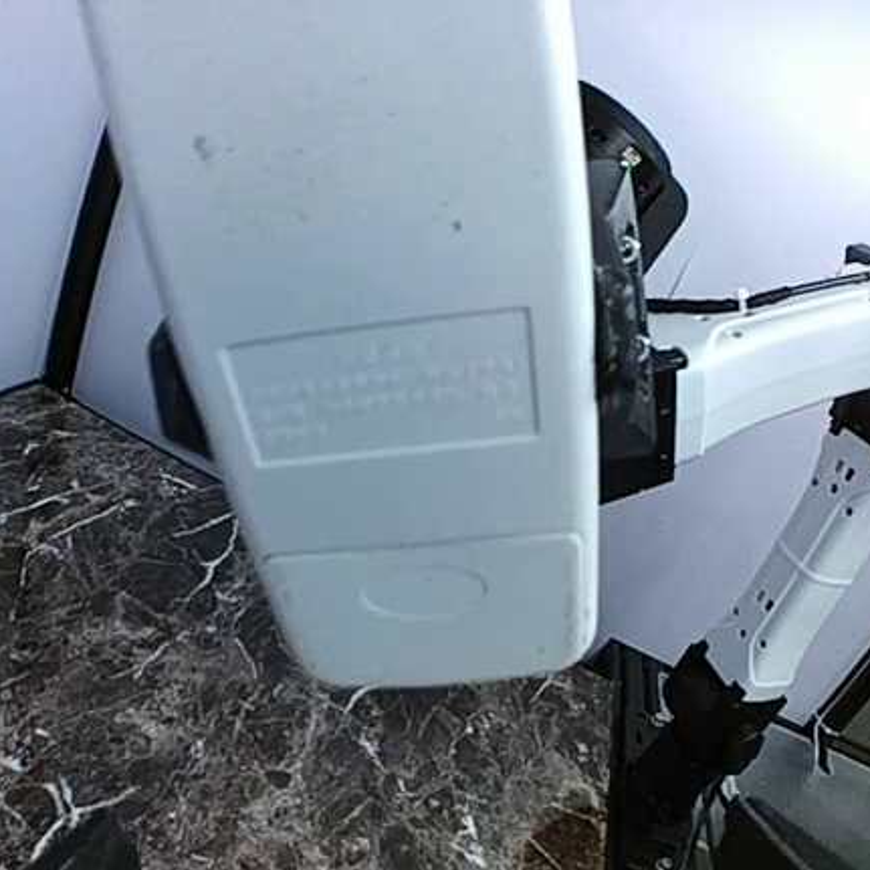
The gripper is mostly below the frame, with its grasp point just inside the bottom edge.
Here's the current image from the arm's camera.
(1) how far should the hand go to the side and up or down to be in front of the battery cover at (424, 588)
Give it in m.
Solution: left: 0.001 metres, then up: 0.032 metres
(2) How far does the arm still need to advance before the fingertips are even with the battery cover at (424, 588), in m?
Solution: 0.025 metres
